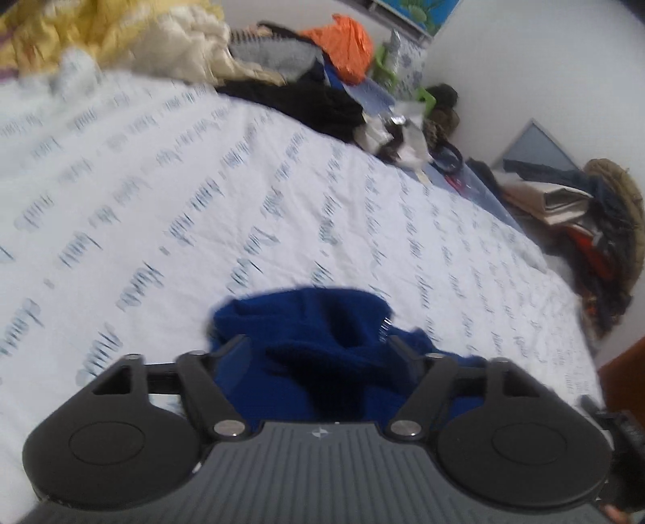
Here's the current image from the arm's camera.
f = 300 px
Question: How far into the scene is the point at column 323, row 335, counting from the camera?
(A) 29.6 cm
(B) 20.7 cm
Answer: (B)

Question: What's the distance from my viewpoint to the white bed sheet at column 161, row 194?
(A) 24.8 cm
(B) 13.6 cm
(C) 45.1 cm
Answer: (A)

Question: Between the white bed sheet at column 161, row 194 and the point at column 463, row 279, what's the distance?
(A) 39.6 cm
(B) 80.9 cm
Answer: (A)

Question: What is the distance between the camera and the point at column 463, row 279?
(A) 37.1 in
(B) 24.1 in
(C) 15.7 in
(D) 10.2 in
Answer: (C)

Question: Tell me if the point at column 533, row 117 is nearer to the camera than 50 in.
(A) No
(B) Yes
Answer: (A)

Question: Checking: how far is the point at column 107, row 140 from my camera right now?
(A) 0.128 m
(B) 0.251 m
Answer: (B)

